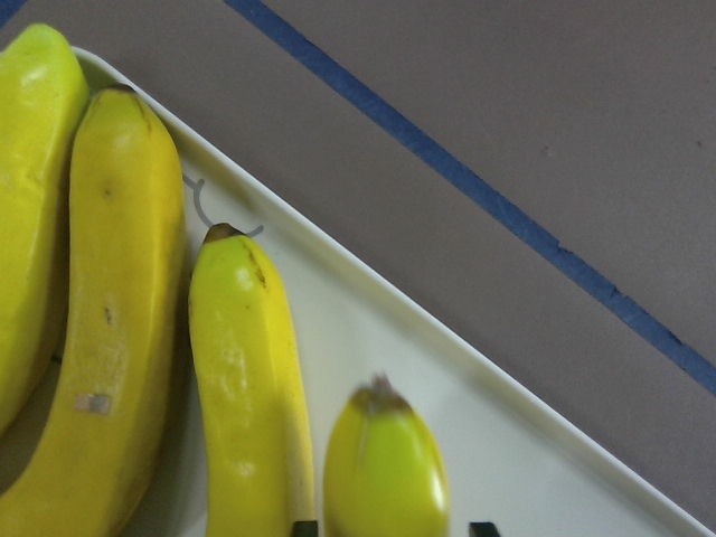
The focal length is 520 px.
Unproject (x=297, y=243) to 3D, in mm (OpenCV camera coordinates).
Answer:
(-24, -11, 205)

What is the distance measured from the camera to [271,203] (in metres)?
0.20

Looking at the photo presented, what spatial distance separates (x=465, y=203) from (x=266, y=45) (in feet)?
0.34

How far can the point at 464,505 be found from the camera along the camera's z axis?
20.3 cm

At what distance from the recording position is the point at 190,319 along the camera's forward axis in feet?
0.57

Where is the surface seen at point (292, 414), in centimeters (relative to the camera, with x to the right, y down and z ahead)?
(-2.2, 4.8, 17.4)

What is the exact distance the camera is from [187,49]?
0.689 feet

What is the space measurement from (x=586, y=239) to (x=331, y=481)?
14.5 centimetres

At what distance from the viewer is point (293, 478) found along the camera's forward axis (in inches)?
6.65

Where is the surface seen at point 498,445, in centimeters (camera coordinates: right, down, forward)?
(5.5, 6.9, 20.6)

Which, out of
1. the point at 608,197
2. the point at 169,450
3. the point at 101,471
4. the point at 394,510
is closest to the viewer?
the point at 394,510

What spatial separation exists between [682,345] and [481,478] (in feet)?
0.34

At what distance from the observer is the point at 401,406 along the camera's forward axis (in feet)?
0.50

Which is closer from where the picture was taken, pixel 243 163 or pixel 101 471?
pixel 101 471

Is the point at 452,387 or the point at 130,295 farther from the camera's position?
the point at 452,387

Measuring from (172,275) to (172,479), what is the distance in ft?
0.26

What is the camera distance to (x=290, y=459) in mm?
169

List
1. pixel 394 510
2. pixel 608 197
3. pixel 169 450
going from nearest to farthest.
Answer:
1. pixel 394 510
2. pixel 169 450
3. pixel 608 197

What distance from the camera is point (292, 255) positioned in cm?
20.5

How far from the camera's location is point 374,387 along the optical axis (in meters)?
0.20

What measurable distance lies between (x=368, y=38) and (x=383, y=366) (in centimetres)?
13.6

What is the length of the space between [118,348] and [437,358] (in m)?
0.12

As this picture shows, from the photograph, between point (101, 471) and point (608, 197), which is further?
point (608, 197)
